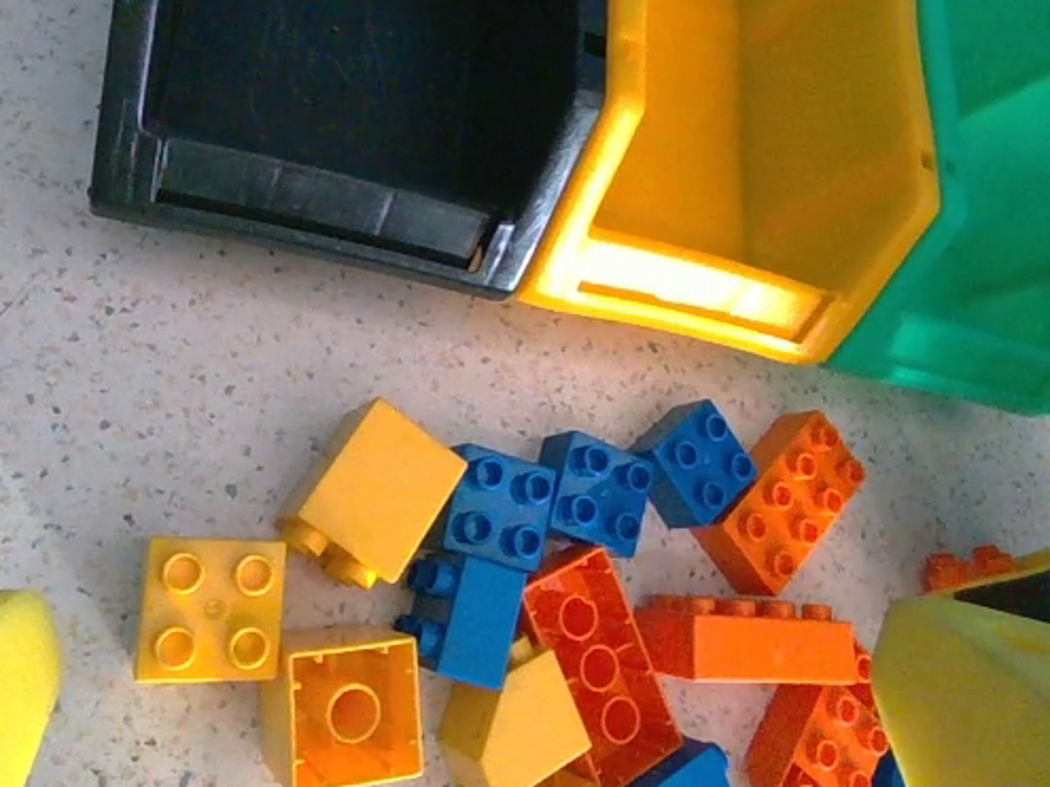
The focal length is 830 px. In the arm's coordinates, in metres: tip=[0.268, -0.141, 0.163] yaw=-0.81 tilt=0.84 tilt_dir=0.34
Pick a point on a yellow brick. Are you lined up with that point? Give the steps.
Yellow brick: at (363, 505)
Where the gripper would land if lowered straight down: (264, 598)
Gap right in the picture ≈ 0.026 m
Gap up in the picture ≈ 0.023 m
Picture right, in the arm's axes = (cos(yaw), sin(yaw)) = (cos(-0.81), sin(-0.81)) = (0.689, -0.724)
Picture up, in the arm's axes = (-sin(yaw), cos(yaw)) = (0.724, 0.689)
Move = gap right × picture right + gap up × picture up = 0.026 × (0.689, -0.724) + 0.023 × (0.724, 0.689) = (0.035, -0.003) m
Target = tip + move = (0.268, -0.141) + (0.035, -0.003) = (0.303, -0.144) m
Length of the move = √(0.035² + (-0.003)²) = 0.035 m
Lined up (within 0.02 m)? 0.035 ≥ 0.02, so no
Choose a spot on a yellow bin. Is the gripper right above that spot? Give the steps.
Yellow bin: at (751, 191)
Where the gripper would land if lowered straight down: (264, 598)
Gap right in the picture ≈ 0.189 m
Gap up in the picture ≈ 0.153 m
Picture right, in the arm's axes = (cos(yaw), sin(yaw)) = (cos(-0.81), sin(-0.81)) = (0.689, -0.724)
Picture up, in the arm's axes = (-sin(yaw), cos(yaw)) = (0.724, 0.689)
Move = gap right × picture right + gap up × picture up = 0.189 × (0.689, -0.724) + 0.153 × (0.724, 0.689) = (0.241, -0.031) m
Target = tip + move = (0.268, -0.141) + (0.241, -0.031) = (0.509, -0.172) m
Length of the move = √(0.241² + (-0.031)²) = 0.243 m
Lined up (within 0.02 m)? 0.243 ≥ 0.02, so no
